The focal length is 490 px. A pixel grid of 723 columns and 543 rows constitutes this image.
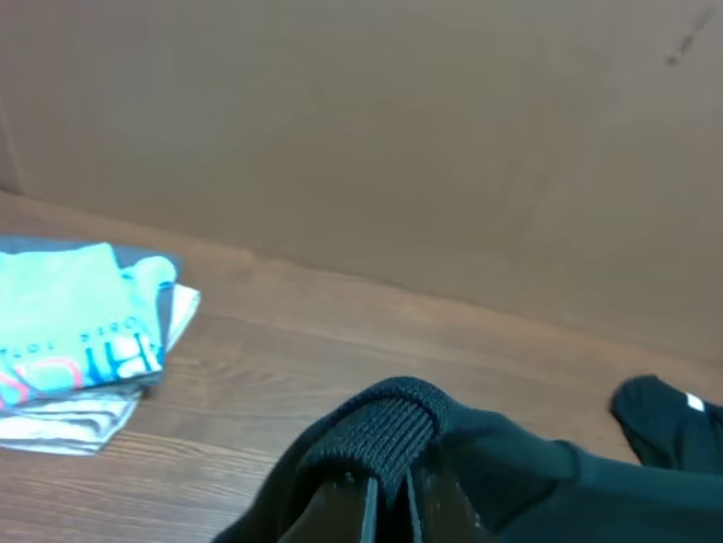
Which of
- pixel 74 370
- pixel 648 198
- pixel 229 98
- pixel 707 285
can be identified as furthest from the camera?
pixel 707 285

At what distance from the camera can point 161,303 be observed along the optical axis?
0.682 meters

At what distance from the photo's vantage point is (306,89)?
2.220 feet

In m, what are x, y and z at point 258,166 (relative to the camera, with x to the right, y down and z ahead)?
(-0.159, -0.163, 0.773)

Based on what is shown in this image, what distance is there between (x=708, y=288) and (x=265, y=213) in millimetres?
856

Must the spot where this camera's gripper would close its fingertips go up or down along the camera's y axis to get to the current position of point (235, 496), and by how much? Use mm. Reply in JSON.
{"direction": "down", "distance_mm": 240}

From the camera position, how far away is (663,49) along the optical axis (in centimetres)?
60.8

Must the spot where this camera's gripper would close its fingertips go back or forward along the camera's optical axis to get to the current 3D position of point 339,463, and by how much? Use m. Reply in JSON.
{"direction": "back", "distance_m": 0.020}

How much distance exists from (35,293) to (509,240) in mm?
705

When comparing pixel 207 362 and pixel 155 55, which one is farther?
pixel 207 362

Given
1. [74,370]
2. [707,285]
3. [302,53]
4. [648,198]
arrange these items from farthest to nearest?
[707,285] → [648,198] → [302,53] → [74,370]

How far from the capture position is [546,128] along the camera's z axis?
69.8cm

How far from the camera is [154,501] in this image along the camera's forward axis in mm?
574

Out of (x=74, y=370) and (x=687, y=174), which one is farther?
(x=687, y=174)

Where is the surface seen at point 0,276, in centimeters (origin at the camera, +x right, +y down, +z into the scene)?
(-43.3, 0.6, 61.4)

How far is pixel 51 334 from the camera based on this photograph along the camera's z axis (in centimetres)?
59.3

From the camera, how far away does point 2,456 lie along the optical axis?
0.565 metres

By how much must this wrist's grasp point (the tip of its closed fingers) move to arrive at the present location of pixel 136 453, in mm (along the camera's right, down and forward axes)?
(-276, 185, 510)

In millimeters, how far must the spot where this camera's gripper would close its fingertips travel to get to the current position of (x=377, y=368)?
715

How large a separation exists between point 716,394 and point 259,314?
968mm

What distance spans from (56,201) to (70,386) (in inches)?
16.02

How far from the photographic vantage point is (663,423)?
0.874 meters

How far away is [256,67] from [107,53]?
19.4 centimetres

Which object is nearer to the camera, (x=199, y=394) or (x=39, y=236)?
(x=199, y=394)

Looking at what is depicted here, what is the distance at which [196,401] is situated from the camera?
673 millimetres

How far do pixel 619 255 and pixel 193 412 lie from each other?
755 millimetres

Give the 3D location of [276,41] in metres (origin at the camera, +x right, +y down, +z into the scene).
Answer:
(-0.108, -0.294, 0.632)
